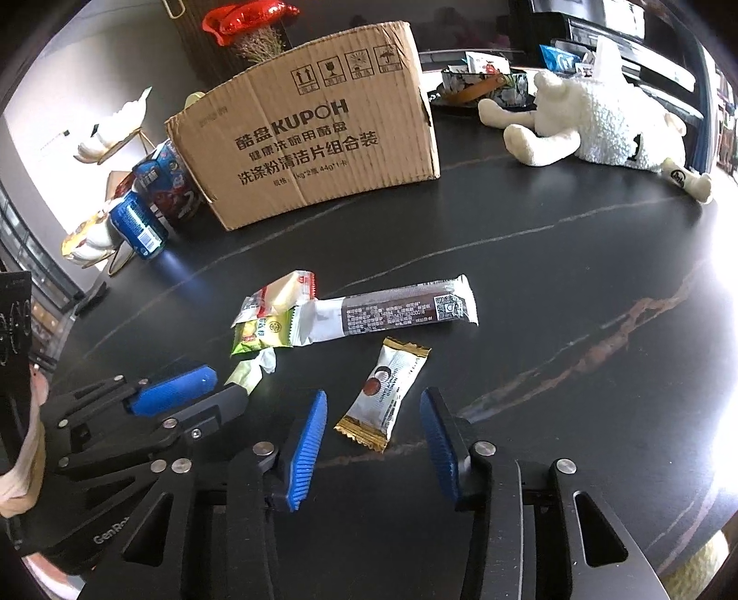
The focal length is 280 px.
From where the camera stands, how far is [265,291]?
19.4 centimetres

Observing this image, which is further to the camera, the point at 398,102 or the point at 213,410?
the point at 398,102

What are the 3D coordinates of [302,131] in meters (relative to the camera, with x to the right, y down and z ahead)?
(-0.058, -0.153, 0.193)

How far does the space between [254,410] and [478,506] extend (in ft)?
0.443

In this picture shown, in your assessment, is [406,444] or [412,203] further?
[412,203]

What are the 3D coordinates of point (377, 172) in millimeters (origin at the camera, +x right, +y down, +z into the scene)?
(4, -129, 229)

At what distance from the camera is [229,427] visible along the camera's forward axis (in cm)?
14.9

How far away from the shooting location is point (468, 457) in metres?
0.070

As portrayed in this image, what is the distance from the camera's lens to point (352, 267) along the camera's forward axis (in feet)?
0.655

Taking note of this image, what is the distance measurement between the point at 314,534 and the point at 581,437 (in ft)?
0.449

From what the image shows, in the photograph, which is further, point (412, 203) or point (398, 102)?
point (412, 203)

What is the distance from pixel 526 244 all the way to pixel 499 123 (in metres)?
0.242

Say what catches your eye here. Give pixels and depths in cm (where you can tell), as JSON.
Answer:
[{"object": "dark table", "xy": [554, 259], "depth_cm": 15.9}, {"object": "torn white wrapper", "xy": [392, 309], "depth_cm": 15.1}, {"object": "white plush sheep", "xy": [595, 125]}]

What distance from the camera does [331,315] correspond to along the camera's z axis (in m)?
0.160

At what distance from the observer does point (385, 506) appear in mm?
109

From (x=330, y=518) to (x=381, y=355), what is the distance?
0.088 meters

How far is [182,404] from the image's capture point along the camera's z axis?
11.1 cm

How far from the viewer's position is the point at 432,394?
0.104 metres
